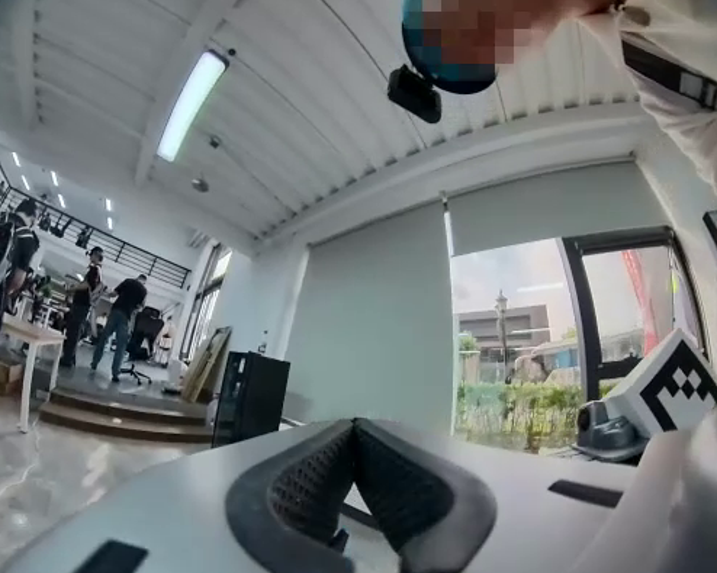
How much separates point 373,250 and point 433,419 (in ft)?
5.760

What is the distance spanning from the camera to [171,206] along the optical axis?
2566 mm

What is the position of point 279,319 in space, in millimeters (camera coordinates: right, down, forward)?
(-990, 406, 2611)

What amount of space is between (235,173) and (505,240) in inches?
117.09

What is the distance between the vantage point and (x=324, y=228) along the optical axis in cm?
288.1

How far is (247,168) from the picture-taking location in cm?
232.2

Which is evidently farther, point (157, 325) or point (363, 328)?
point (157, 325)

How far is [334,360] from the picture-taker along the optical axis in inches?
82.72

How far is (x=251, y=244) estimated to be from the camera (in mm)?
3651

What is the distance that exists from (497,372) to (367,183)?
7.198ft

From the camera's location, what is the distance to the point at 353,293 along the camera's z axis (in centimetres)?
231.0

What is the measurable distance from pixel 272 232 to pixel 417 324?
2774 mm

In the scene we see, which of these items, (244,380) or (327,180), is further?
(327,180)

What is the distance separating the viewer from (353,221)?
2.621m

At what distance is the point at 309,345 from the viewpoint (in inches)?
93.14

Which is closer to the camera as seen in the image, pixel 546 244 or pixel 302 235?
pixel 546 244

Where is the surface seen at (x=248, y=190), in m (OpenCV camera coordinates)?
(-1.433, -1.298, 2.649)
